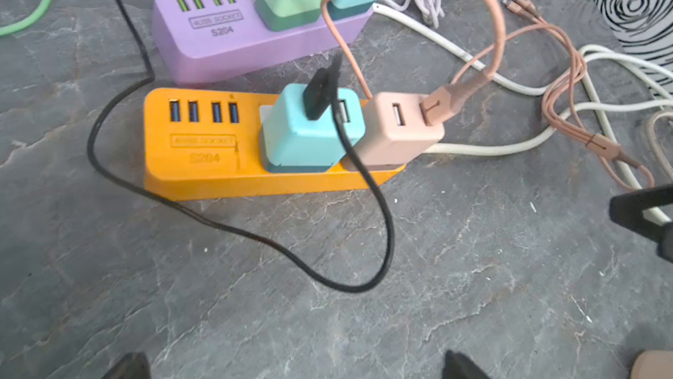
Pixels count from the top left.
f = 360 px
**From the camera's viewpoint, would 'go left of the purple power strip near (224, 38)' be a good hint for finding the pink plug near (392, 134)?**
no

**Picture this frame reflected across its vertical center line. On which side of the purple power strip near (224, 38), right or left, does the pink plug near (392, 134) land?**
left

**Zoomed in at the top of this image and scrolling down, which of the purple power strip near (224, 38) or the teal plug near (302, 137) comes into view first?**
the purple power strip

